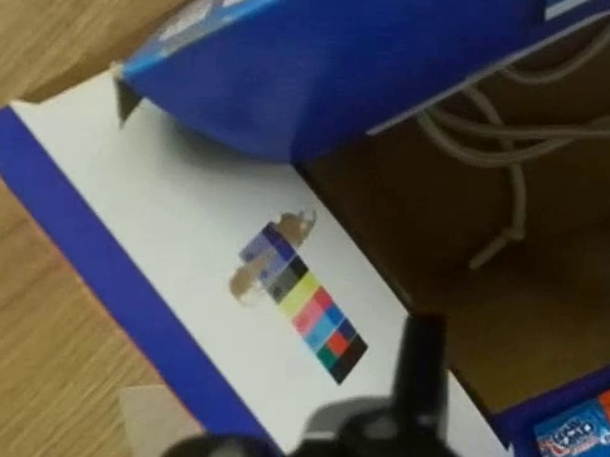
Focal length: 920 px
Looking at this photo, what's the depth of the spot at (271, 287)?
~0.222 m

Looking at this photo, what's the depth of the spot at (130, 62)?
~0.180 m

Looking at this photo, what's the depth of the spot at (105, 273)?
~0.198 m

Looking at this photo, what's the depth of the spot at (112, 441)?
~0.494 m

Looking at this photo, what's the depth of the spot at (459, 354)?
~0.347 m

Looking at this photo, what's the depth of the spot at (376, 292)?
~0.245 m

